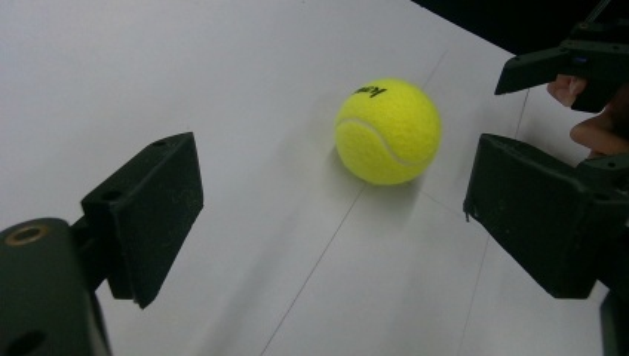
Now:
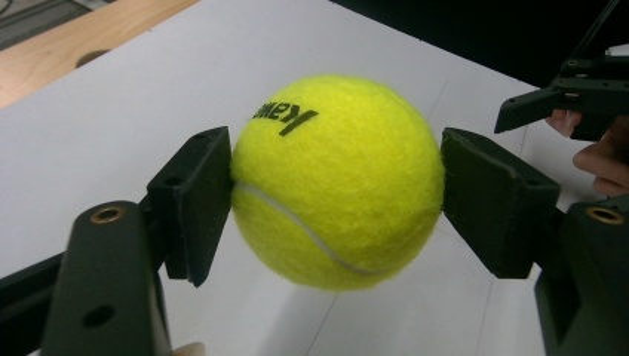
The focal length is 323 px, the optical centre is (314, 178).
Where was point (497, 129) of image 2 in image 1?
[498, 91]
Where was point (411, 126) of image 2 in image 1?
moved
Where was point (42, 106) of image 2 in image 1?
out of view
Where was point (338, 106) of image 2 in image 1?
moved
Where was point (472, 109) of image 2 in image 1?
[469, 77]
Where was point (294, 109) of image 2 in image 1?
moved
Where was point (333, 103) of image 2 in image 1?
moved
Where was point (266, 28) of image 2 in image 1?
out of view
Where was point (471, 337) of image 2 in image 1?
[461, 312]
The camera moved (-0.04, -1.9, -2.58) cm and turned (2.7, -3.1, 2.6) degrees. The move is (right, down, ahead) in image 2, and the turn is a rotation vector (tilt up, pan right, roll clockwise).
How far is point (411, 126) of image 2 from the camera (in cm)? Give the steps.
Same point in image 1: it moved, so can't triangulate
Depth ≈ 7.6 cm
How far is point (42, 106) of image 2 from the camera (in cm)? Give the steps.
Same point in image 1: out of view, so can't triangulate
Depth ≈ 26.5 cm
